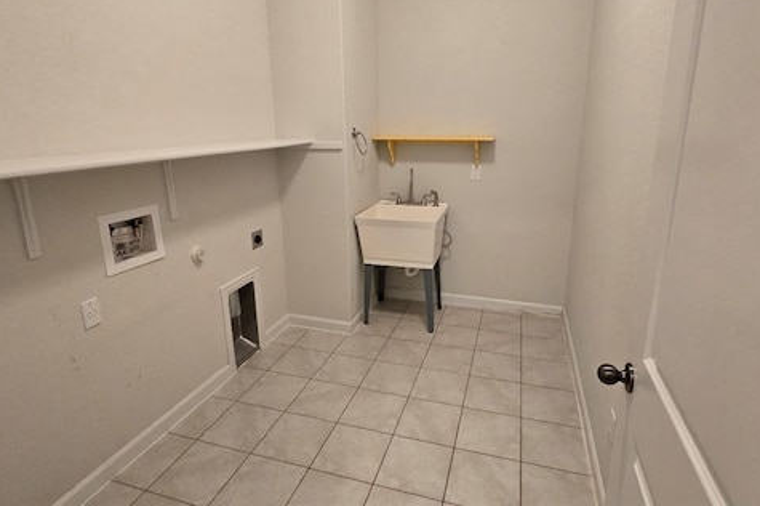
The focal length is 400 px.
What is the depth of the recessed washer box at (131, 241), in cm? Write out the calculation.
Edge pixels: (102, 246), (163, 235)
Actual size ≈ 25.8 cm
Size in pixels = √((163 − 102)² + (246 − 235)²) = 62 px
Depth = focal length × actual size / size in pixels = 400 × 25.8 / 62 = 166.5 cm
